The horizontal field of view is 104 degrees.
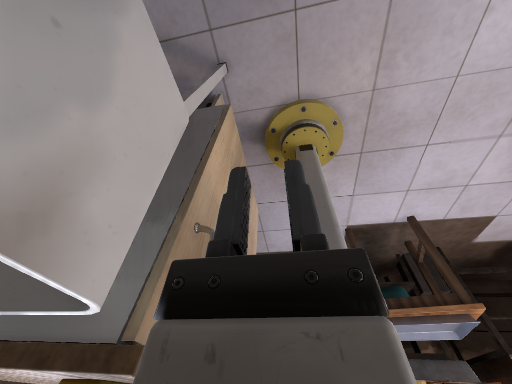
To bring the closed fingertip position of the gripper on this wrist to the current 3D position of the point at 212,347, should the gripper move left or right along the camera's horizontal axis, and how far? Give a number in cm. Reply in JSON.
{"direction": "left", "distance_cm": 1.8}

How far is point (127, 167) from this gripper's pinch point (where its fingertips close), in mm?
165

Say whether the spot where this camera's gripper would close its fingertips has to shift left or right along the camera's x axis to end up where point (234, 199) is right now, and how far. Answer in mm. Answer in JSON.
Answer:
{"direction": "left", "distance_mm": 18}

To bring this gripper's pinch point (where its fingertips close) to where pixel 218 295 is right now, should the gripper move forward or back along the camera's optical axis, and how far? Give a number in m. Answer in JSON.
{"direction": "back", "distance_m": 0.066}

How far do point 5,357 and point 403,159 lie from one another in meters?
1.359

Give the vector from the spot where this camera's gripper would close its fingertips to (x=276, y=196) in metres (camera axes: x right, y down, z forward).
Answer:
(0.122, 0.040, 1.128)

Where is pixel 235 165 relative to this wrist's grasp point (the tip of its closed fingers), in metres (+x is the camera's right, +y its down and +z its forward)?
(-0.080, -0.082, 0.586)

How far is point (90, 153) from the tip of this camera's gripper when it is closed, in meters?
0.155

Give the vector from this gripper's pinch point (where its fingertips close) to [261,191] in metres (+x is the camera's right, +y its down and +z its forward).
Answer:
(0.027, 0.009, 1.106)

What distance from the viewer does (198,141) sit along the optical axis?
548mm

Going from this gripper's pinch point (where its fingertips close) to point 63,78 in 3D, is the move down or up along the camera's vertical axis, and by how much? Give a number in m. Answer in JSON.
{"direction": "up", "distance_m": 0.077}

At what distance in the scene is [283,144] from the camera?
88.7 cm

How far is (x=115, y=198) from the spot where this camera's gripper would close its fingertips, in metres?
0.154

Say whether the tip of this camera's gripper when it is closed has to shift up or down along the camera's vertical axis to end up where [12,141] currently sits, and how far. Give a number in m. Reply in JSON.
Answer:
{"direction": "up", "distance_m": 0.018}

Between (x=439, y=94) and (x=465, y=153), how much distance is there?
0.392m

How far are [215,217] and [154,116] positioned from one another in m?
0.266

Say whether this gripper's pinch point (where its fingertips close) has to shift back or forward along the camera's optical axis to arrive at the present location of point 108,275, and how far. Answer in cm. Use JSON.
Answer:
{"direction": "forward", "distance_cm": 4.4}

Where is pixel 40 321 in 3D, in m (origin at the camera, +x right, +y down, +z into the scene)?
(-0.268, 0.161, 0.249)

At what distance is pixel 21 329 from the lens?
0.246 metres

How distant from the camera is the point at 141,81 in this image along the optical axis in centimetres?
25.6
